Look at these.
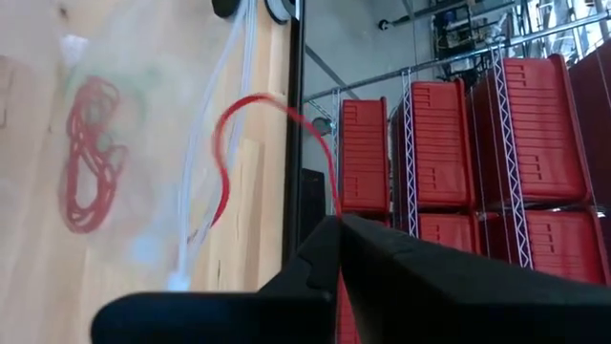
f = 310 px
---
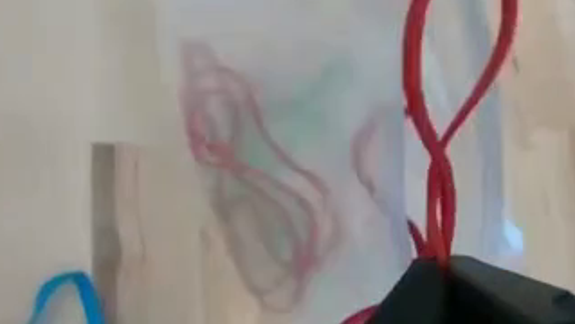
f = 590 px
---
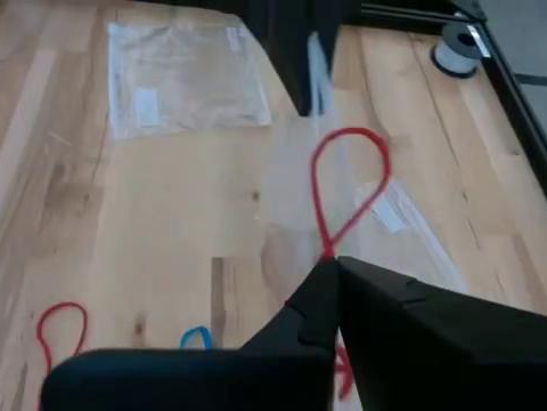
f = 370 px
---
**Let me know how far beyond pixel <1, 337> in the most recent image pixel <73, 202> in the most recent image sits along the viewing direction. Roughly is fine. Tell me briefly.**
Around 54 millimeters deeper.

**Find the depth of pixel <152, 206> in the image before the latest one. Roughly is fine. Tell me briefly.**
It's roughly 272 millimeters from the lens.

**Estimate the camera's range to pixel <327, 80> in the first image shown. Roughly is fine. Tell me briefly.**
Depth: 2286 millimeters.

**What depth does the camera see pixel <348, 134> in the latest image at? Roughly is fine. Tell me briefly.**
392 millimeters from the camera.

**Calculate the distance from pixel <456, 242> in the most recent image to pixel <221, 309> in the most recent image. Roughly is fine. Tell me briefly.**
I get 226 millimeters.

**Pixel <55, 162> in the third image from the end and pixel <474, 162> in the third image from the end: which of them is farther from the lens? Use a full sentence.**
Pixel <474, 162> in the third image from the end lies farther out.

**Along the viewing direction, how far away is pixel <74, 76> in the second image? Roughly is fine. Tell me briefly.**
Roughly 277 millimeters.

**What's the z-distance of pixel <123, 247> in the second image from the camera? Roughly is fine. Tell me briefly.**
That's 263 millimeters.

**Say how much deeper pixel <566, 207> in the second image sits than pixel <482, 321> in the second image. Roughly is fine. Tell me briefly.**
282 millimeters behind.

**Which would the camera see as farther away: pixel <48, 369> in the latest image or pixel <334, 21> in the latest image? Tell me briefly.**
Pixel <48, 369> in the latest image sits farther back.

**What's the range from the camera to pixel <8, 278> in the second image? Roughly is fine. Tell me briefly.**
Around 247 millimeters.

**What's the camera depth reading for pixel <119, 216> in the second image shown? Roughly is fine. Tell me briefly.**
The depth is 266 millimeters.

